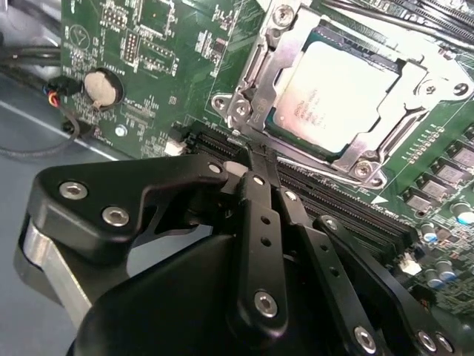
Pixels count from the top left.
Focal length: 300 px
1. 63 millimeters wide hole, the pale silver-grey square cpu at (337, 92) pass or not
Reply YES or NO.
YES
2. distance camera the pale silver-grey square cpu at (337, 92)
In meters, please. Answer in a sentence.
From the lens, the pale silver-grey square cpu at (337, 92) is about 0.131 meters away.
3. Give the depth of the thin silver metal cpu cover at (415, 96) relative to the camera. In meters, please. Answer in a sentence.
From the viewpoint of this photo, the thin silver metal cpu cover at (415, 96) is 0.126 meters away.
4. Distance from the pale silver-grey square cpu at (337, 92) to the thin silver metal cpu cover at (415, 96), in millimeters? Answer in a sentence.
A string stretched from the thin silver metal cpu cover at (415, 96) to the pale silver-grey square cpu at (337, 92) would measure 33 millimeters.
